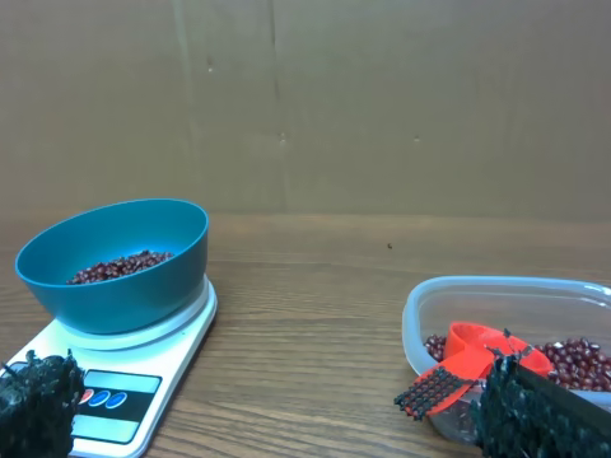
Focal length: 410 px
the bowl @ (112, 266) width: 141 mm
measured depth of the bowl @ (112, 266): 423 mm
